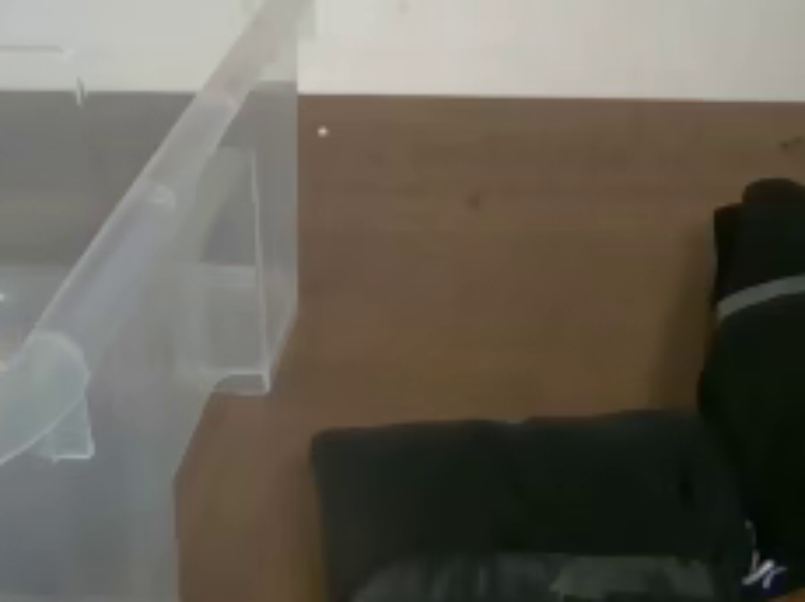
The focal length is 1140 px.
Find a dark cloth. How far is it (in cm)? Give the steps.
Position in the image: (607, 484)
Edge pixels: (322, 521), (738, 502)
Apparent size = sqrt((738 - 322)^2 + (521 - 502)^2) = 416 px
True size ≈ 11.2 cm
Distance = focal length * true size / apparent size = 1140 * 11.2 / 416 = 30.7 cm
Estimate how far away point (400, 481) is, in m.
0.314
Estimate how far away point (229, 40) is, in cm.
41.1
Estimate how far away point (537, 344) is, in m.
0.428
